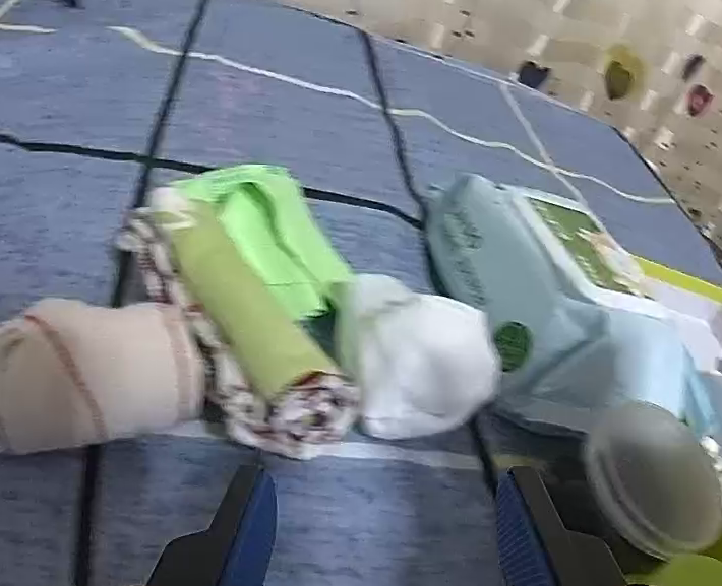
pixel [88, 156] to pixel [486, 390] straight line (cm) = 23.4
pixel [401, 98] to pixel [653, 349] straight line (cm) = 31.9
pixel [509, 382] to pixel [622, 242] straight line (cm) = 26.7
pixel [653, 349] observed depth (cm) = 27.1
depth reading for pixel [88, 156] (cm) = 30.6
relative depth pixel [89, 9] wrt pixel [486, 390] (cm) = 20.5
